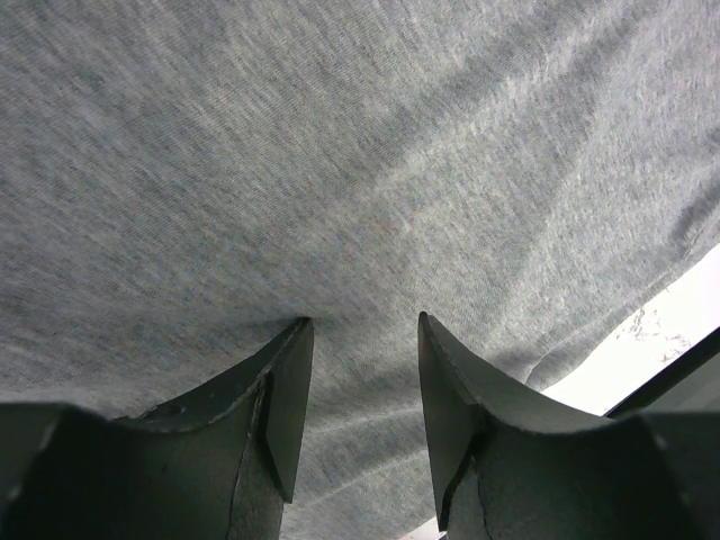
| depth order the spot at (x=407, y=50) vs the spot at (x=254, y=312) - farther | the spot at (x=254, y=312) |
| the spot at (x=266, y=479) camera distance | 85 millimetres |
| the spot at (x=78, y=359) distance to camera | 122 millimetres |
